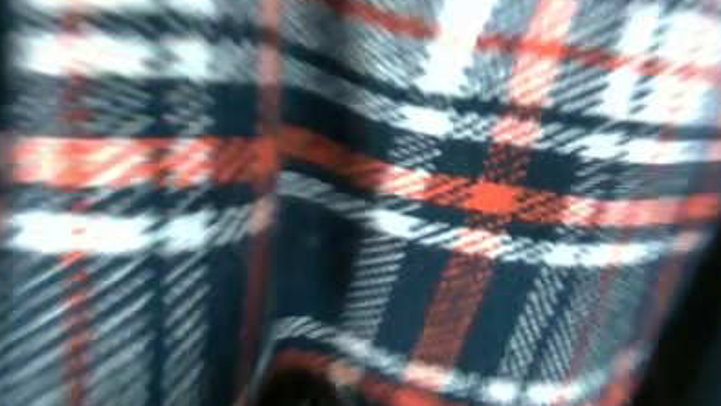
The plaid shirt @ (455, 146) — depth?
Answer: 0.108 m
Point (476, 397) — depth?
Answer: 0.115 m
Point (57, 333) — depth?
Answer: 0.082 m
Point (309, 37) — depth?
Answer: 0.110 m
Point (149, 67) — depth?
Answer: 0.082 m
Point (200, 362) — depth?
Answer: 0.091 m
